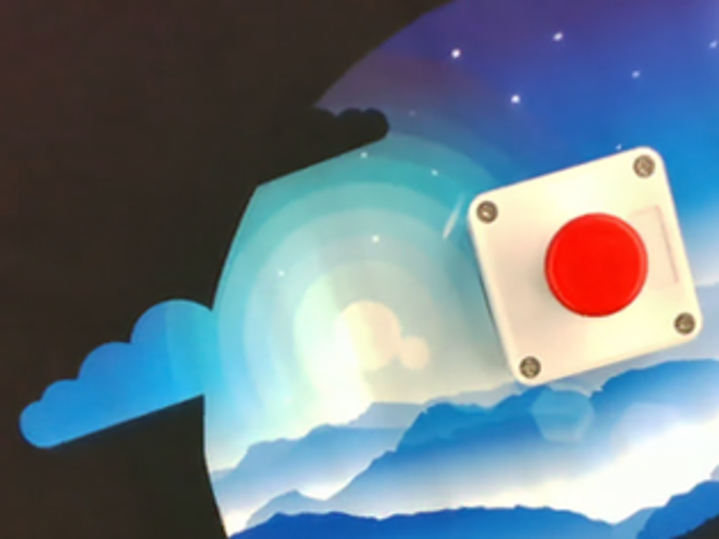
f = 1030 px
### Before I do anything, I need to know how wide the red cap is. Report lengths in meters.
0.033 metres.

### What's the distance to the red cap from the camera position in meters?
0.339 metres.

